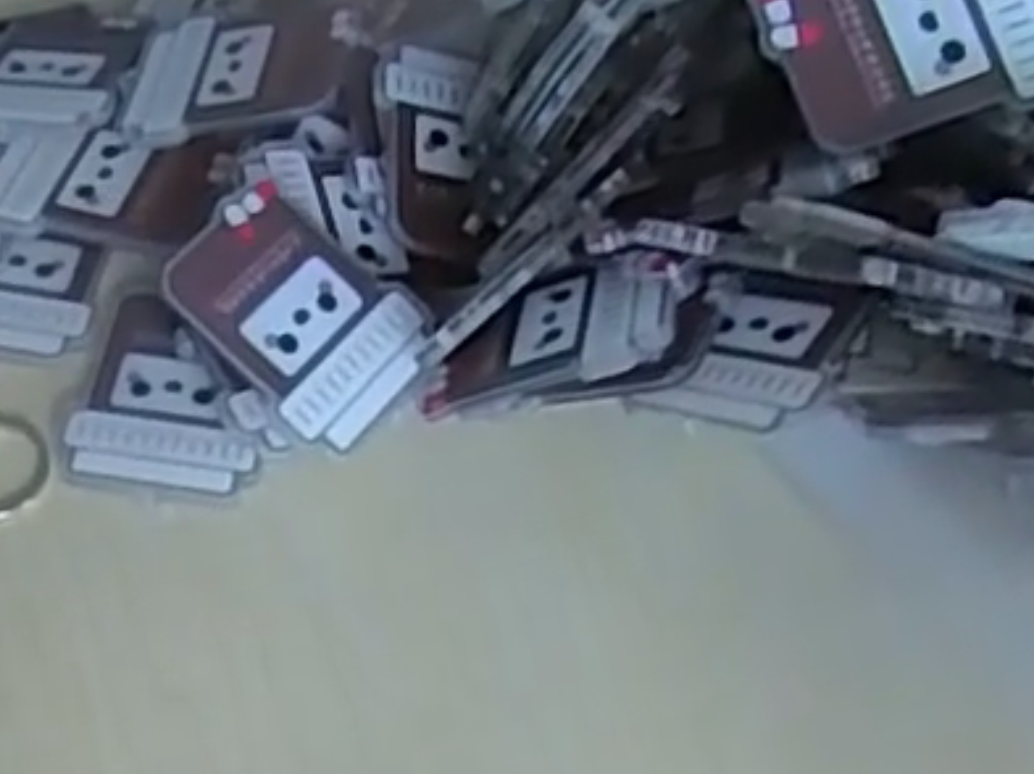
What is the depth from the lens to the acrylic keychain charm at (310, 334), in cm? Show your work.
Opposite edges: (203, 227), (393, 405)
Real size parallel to the image plane ≈ 5.2 cm
Size in the image = sqrt((393 - 203)^2 + (405 - 227)^2) = 260 px
Focal length ≈ 1620 px
Distance = focal length * real size / size in the image = 1620 * 5.2 / 260 = 32.4 cm
